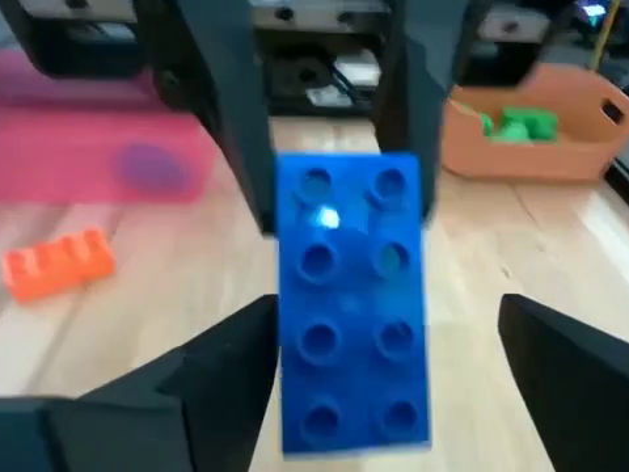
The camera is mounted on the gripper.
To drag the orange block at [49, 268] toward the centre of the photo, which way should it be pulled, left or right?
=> Right
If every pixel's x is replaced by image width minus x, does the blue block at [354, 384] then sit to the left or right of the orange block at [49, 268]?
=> Left
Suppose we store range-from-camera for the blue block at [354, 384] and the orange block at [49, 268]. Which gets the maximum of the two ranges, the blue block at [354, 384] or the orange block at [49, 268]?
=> The orange block
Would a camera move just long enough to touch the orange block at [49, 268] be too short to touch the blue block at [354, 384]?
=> No
